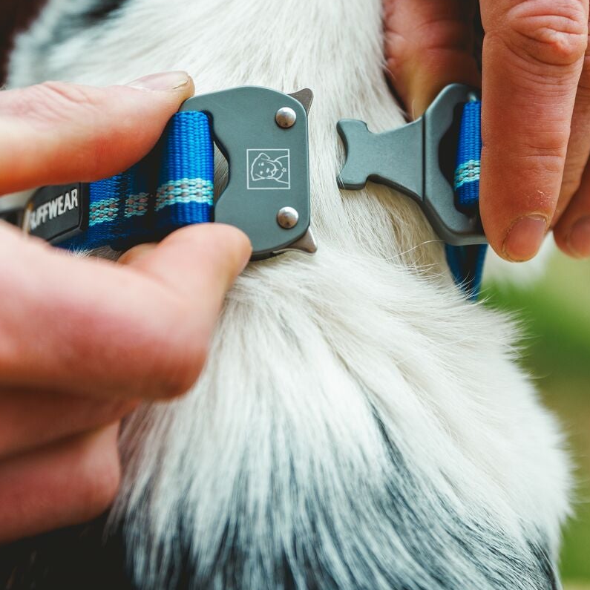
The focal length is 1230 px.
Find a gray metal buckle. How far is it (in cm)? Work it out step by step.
Location: (263, 164)
Edge pixels: (246, 87), (281, 251)
Span in the image = √((281 − 246)² + (251 − 87)²) = 168 px
Actual span ≈ 3.3 cm
Depth = focal length × actual span ÷ span in the image = 1230 × 3.3 ÷ 168 = 24.2 cm
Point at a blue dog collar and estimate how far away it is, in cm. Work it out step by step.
Location: (273, 177)
Edge pixels: (4, 217), (477, 161)
Span in the image = √((477 − 4)² + (217 − 161)²) = 476 px
Actual span ≈ 9.3 cm
Depth = focal length × actual span ÷ span in the image = 1230 × 9.3 ÷ 476 = 24.0 cm
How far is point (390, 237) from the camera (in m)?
0.253
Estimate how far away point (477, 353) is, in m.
0.254
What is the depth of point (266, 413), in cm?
22.4
